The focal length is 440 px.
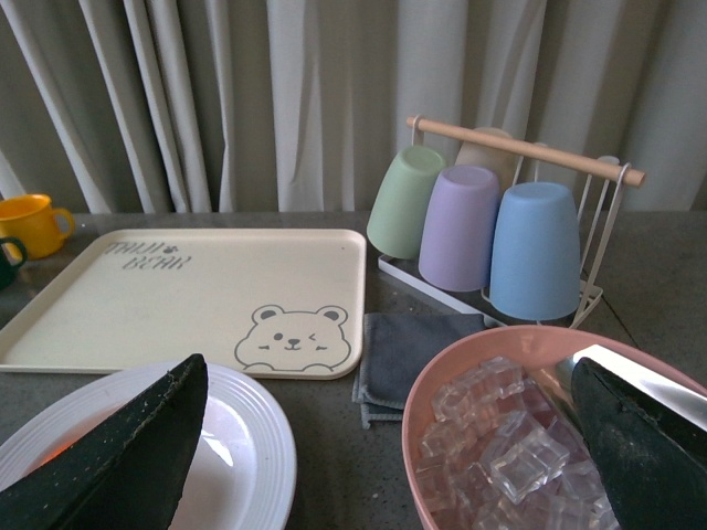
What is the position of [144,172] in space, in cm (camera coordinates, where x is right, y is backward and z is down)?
(-31.7, -66.1, -14.7)

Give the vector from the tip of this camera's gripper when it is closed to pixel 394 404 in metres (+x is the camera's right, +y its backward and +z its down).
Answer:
(0.026, -0.265, 0.089)

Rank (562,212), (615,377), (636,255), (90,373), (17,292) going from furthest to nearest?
(636,255)
(17,292)
(90,373)
(562,212)
(615,377)

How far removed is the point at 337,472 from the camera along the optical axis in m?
0.328

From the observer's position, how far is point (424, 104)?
0.582 meters

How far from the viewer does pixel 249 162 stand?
0.670 metres

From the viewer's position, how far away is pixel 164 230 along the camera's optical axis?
63.5cm

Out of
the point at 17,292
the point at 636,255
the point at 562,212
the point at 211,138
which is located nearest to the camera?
the point at 562,212

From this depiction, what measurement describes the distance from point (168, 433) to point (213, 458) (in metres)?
0.282

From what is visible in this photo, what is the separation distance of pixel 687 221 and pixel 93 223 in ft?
2.965

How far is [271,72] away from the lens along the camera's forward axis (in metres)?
0.594

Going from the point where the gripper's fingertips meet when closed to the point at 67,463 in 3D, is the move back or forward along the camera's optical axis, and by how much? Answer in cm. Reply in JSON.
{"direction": "back", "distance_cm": 3.4}

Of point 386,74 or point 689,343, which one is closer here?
point 689,343

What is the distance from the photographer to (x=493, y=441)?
28.6cm

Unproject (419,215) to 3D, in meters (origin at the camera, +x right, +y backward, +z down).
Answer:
(0.066, -0.442, -0.055)

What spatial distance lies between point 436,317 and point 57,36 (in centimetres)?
60.3

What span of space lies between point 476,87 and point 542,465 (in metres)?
0.481

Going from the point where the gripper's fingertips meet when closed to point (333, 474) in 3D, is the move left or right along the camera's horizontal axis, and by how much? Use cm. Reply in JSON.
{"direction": "left", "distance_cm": 2.3}

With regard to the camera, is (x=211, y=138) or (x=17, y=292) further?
(x=211, y=138)

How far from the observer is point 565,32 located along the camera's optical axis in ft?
1.781

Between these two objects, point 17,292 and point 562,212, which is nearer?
point 562,212

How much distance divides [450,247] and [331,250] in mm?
222

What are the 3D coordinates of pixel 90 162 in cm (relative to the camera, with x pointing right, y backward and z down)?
(-40.0, -66.2, -16.3)

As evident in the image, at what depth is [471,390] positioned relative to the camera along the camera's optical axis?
29.9 centimetres

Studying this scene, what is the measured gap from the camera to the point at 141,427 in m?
0.074

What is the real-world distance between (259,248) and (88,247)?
0.232 metres

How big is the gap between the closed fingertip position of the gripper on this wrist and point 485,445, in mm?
218
